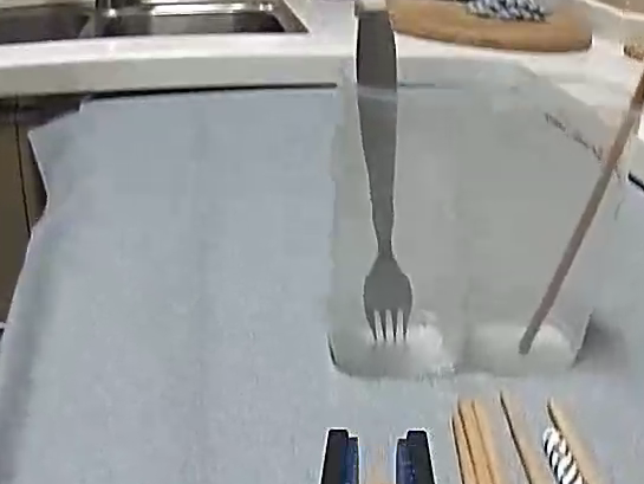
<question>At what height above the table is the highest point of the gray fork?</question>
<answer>Its top is 18.4 cm up.</answer>
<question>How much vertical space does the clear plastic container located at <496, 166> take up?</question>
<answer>It stands 15.3 cm high.</answer>
